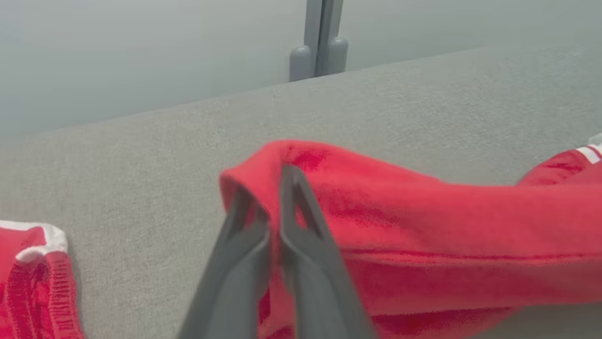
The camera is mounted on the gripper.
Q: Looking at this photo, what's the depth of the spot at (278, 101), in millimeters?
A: approx. 417 mm
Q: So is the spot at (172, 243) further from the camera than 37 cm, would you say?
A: no
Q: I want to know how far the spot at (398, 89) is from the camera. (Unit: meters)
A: approx. 0.437 m
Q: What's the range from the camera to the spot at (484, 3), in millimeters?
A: approx. 767 mm
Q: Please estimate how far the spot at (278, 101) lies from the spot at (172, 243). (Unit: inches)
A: approx. 7.5 in
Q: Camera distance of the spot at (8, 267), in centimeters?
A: approx. 26.0 cm
